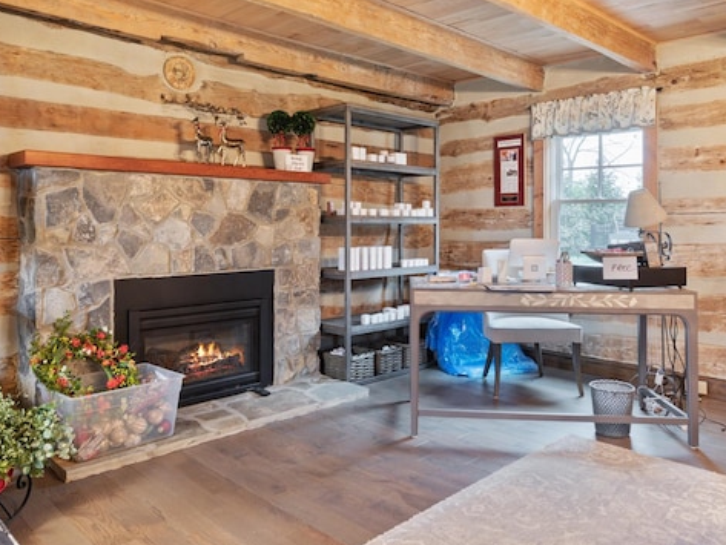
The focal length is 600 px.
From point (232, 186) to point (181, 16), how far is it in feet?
3.66

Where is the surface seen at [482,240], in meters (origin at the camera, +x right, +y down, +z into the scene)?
(1.08, -0.30, 5.45)

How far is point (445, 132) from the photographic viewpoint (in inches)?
223

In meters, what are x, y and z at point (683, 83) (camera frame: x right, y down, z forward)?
(2.28, -1.35, 4.26)

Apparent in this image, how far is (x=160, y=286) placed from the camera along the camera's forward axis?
3681mm

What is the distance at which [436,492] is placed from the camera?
2.80 meters

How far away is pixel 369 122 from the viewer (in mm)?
5063

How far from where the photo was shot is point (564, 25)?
3.42 meters

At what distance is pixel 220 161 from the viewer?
4.01 metres

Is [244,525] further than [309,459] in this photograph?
No

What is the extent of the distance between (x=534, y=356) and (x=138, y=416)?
10.8 ft

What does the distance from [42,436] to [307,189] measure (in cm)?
255

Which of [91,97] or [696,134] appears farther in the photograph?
[696,134]

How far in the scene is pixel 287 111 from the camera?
4.58m

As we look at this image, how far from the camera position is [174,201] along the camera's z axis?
3680 millimetres

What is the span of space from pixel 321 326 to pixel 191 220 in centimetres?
143

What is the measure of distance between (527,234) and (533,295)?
1901mm

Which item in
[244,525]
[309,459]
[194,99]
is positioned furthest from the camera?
[194,99]

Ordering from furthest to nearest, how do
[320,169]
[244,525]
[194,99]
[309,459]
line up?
[320,169]
[194,99]
[309,459]
[244,525]

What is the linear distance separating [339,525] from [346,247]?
237 centimetres

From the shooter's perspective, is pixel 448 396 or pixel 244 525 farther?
pixel 448 396

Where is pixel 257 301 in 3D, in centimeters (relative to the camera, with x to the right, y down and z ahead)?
(-75, 20, 419)

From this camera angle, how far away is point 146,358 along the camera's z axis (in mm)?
3704
